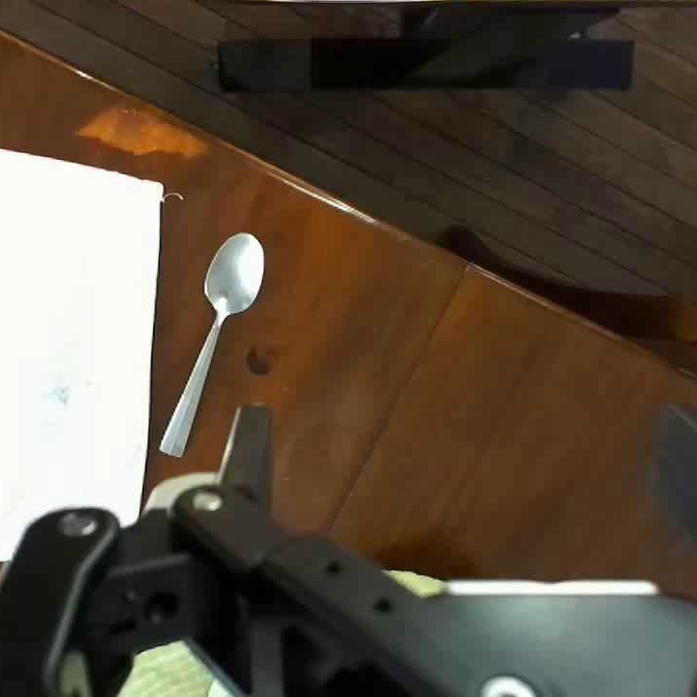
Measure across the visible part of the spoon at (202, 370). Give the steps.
Real size ≈ 16.0 cm
Opposite edges: (174, 456), (248, 235)
Apparent size = sqrt((248 - 174)^2 + (456 - 235)^2) = 233 px
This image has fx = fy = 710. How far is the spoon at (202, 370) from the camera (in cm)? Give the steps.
Distance = focal length * real size / apparent size = 710 * 16.0 / 233 = 48.8 cm
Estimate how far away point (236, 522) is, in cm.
11.1
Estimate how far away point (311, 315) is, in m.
0.471
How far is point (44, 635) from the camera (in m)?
0.087
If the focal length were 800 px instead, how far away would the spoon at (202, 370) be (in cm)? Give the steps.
Distance = focal length * real size / apparent size = 800 * 16.0 / 233 = 54.9 cm
